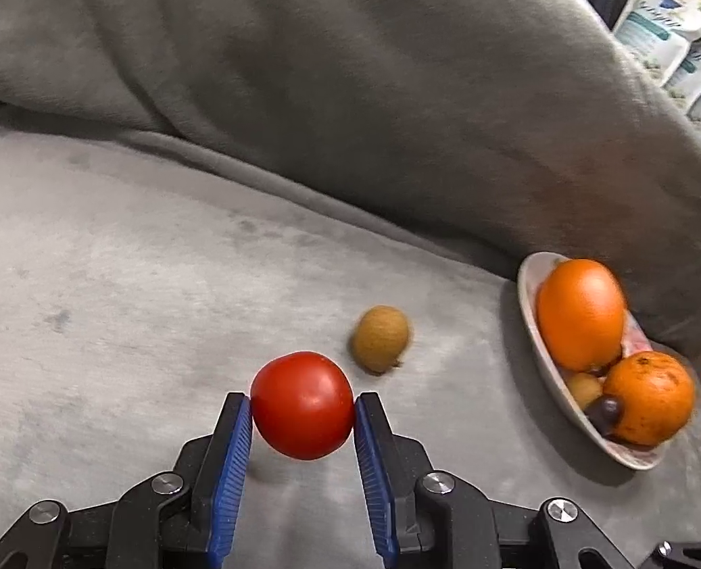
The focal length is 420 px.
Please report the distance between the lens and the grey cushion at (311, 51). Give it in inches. around 7.6 in
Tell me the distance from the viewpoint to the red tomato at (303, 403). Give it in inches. around 4.4 in
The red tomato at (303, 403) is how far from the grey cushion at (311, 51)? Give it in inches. around 6.9 in
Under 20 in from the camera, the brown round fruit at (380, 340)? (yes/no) yes
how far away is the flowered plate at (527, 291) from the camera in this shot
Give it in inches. around 10.3 in
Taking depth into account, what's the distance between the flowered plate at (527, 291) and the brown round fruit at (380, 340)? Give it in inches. around 5.2 in
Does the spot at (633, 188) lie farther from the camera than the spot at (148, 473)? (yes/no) yes
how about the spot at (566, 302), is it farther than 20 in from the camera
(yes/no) no
